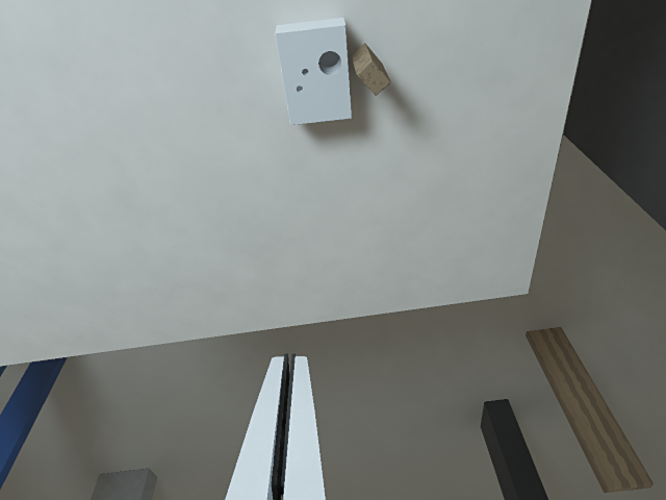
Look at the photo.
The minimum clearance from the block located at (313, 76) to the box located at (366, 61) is 0.005 m.
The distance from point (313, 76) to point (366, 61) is 0.052 m.
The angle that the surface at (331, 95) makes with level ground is 0 degrees.
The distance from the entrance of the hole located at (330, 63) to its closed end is 0.023 m.
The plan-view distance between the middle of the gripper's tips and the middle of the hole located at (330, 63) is 0.032 m.
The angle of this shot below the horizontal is 50 degrees.
